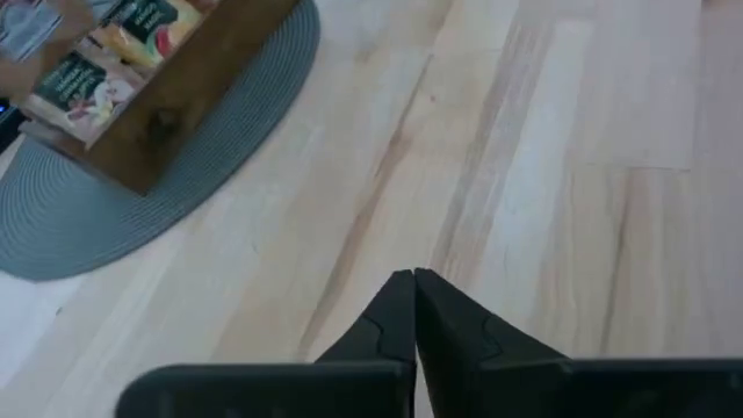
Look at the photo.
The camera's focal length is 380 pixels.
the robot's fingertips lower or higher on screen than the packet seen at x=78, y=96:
lower
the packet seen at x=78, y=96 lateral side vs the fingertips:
left
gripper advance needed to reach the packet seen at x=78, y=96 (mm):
177
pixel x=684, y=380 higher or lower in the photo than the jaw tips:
lower
